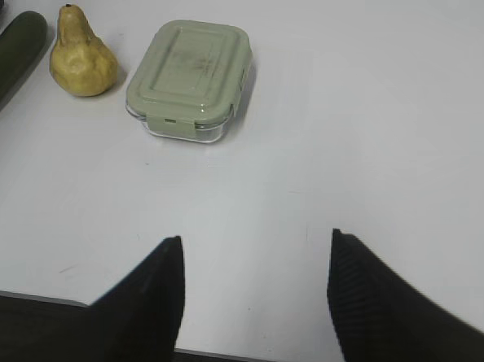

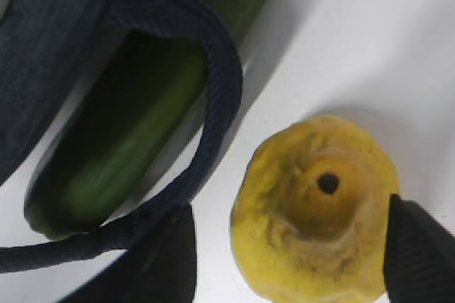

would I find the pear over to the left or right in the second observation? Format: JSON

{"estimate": "right"}

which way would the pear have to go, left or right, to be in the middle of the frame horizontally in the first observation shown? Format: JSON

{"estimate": "right"}

